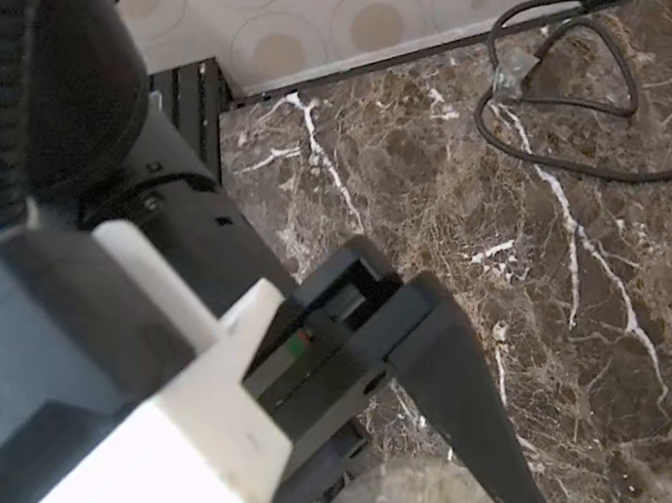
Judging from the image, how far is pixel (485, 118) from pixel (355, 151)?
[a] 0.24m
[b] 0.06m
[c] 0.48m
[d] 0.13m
[d]
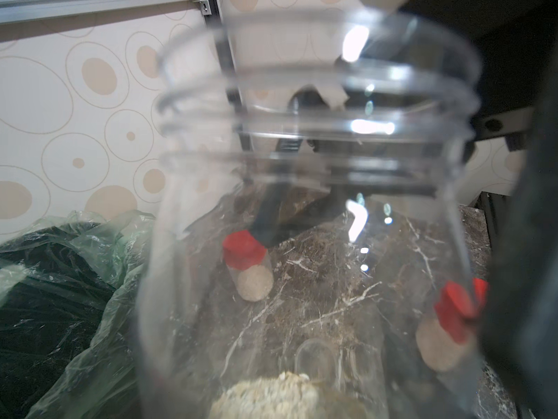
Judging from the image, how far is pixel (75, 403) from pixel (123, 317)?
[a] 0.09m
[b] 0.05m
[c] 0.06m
[b]
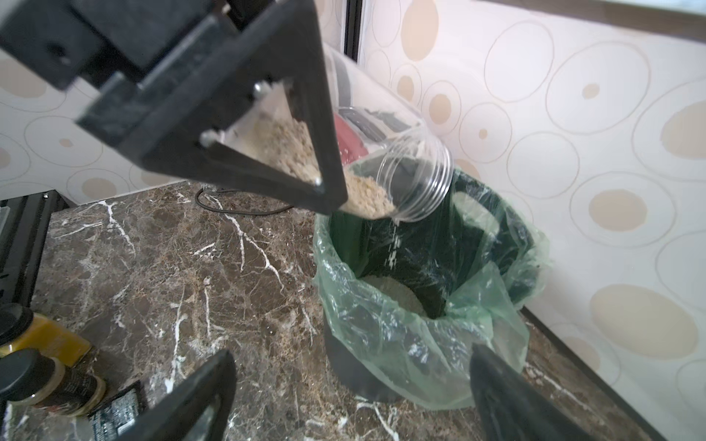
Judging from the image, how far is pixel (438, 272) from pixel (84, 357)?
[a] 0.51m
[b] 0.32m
[a]
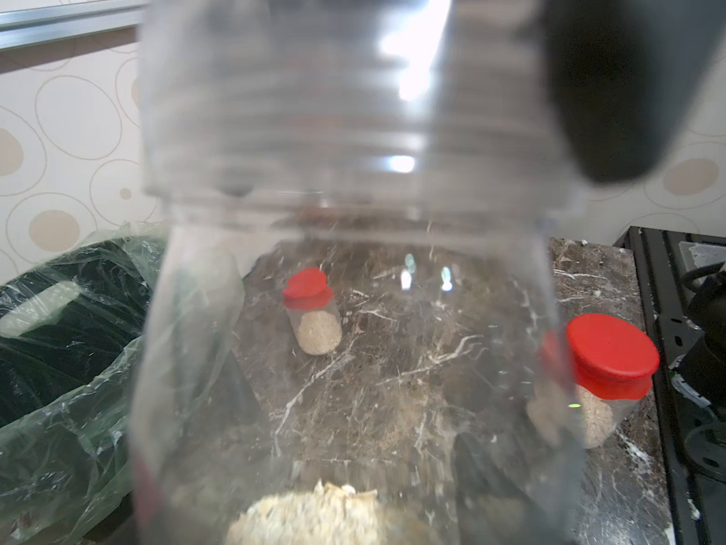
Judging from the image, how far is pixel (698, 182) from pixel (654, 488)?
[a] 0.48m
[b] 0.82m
[a]
